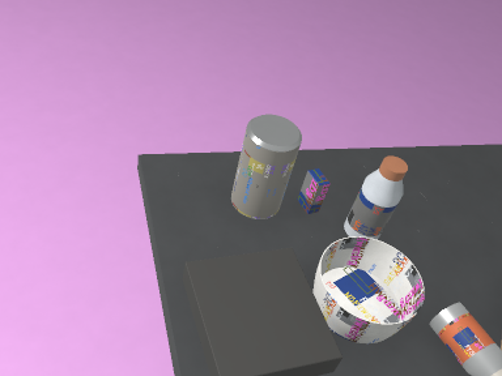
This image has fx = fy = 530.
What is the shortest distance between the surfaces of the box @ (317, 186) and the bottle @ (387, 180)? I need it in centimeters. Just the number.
3.7
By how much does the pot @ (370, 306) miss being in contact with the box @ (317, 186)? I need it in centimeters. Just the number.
8.5
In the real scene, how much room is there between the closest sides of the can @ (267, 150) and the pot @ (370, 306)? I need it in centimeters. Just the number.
9.6
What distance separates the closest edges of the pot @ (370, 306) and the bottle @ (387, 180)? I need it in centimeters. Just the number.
4.0
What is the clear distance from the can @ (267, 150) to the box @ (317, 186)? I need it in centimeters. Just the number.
2.8
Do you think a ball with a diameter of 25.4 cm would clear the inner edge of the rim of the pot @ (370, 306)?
Nope.
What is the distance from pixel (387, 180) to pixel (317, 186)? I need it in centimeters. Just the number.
9.0
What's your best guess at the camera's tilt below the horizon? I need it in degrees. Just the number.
43
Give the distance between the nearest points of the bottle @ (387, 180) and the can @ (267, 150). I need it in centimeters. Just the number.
8.9
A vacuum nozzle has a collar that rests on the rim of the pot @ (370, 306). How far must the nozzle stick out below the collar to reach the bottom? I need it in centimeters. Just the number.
4.9
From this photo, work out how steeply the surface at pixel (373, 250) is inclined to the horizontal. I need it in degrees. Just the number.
85
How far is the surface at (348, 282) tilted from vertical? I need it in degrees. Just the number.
90
